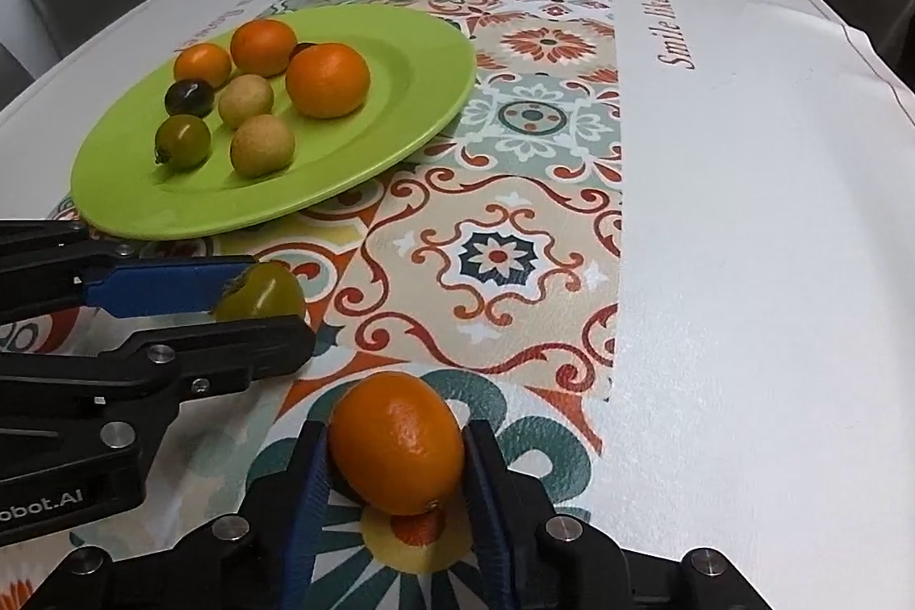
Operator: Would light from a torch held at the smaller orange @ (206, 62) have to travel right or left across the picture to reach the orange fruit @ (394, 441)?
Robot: right
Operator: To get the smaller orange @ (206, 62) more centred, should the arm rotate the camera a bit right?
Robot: no
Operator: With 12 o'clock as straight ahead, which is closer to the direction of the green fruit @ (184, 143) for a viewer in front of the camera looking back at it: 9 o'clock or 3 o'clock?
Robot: 3 o'clock
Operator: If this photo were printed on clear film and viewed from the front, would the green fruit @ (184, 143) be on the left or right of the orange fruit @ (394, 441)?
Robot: left
